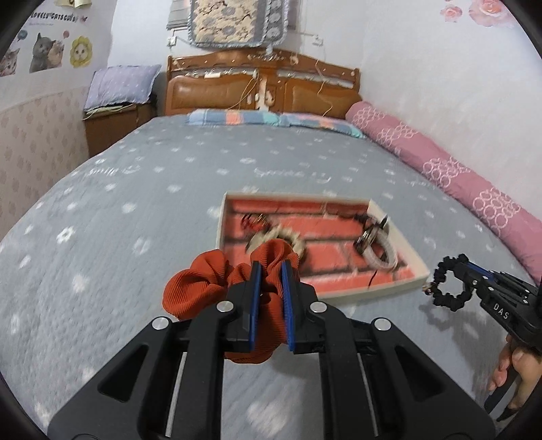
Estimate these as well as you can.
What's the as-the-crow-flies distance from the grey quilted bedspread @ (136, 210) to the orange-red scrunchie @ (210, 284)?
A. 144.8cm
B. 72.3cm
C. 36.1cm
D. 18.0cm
C. 36.1cm
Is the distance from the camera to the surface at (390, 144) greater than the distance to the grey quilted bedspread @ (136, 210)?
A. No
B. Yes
B. Yes
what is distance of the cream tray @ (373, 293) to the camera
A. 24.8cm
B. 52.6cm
A. 24.8cm
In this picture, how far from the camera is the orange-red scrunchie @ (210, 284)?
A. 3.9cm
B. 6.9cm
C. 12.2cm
C. 12.2cm
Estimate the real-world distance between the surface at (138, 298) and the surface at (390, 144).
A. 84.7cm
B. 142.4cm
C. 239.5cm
B. 142.4cm
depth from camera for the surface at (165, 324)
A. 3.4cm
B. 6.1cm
B. 6.1cm
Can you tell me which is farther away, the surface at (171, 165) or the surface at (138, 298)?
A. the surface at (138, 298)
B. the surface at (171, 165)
B. the surface at (171, 165)
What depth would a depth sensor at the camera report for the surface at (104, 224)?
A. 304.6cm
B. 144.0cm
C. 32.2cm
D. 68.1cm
C. 32.2cm
